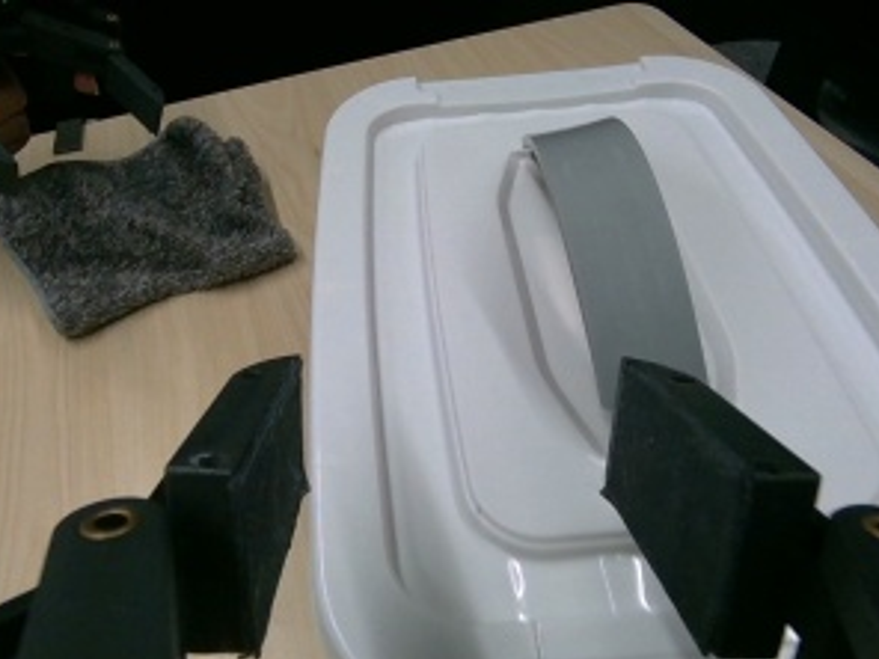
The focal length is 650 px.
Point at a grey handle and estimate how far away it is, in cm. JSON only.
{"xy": [619, 259], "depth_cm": 15.1}
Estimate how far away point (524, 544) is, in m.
0.14
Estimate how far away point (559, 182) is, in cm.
16.2
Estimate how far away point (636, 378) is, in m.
0.09
